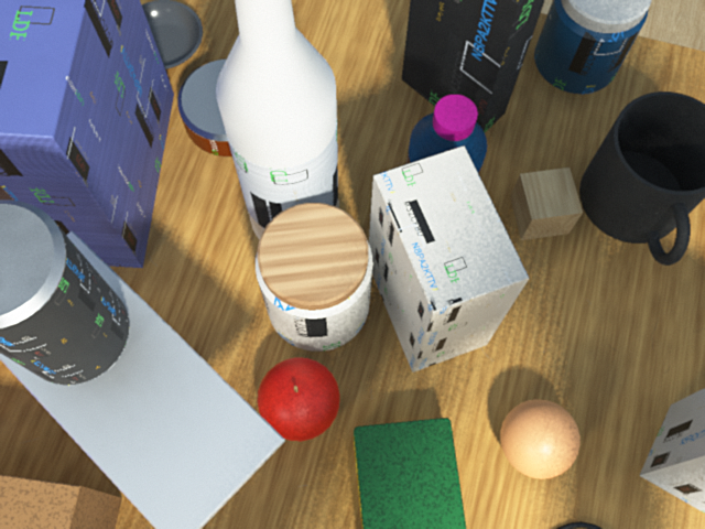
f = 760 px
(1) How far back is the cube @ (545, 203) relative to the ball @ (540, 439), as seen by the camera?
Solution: 0.083m
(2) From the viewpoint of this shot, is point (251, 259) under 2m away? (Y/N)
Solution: Y
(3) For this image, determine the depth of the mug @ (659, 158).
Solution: 0.667m
